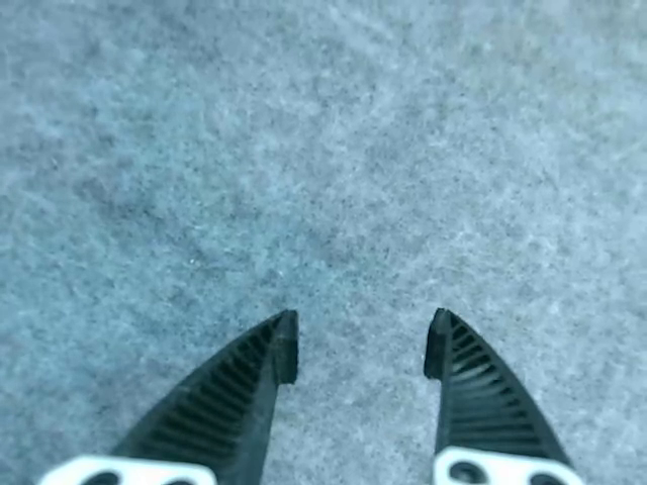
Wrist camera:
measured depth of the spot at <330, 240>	139 mm.
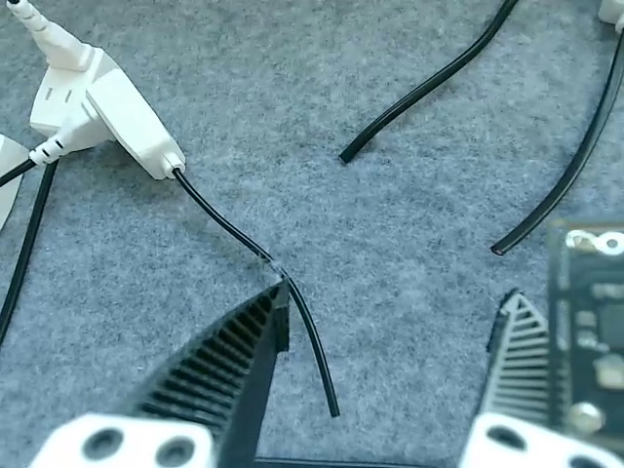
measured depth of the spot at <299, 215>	213 mm.
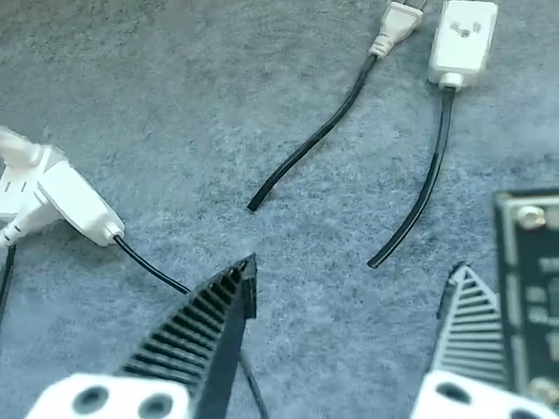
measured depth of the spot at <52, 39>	315 mm.
